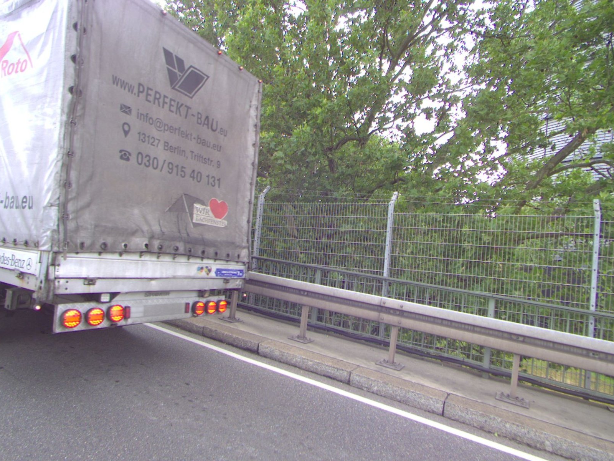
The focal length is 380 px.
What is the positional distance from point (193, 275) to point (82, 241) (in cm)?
115

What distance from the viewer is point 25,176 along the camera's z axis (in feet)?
9.42

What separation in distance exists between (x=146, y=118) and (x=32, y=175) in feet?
3.23

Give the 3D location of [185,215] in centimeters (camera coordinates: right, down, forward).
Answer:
(-120, -14, 375)

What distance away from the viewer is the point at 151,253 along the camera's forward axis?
10.8 feet

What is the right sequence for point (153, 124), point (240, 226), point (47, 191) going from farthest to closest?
1. point (240, 226)
2. point (153, 124)
3. point (47, 191)

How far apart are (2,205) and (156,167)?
1.24 m

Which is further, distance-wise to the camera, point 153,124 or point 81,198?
point 153,124

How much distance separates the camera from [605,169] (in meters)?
7.38

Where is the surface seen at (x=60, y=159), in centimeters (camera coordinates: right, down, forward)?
(-171, -47, 262)

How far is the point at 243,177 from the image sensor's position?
175 inches

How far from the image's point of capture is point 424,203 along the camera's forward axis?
7285 millimetres

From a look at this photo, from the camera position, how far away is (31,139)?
115 inches

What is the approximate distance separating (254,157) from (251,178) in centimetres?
25

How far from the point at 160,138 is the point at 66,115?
0.89m

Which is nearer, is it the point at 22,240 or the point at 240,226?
the point at 22,240

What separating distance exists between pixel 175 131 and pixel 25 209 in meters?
1.41

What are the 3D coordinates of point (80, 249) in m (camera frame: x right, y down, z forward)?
(-1.63, 0.14, 2.70)

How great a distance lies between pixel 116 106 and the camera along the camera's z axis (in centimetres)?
306

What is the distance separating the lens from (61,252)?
262 centimetres

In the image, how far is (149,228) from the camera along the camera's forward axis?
10.8 ft

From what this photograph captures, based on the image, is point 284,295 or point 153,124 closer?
point 153,124

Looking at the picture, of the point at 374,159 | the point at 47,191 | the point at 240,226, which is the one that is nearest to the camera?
the point at 47,191
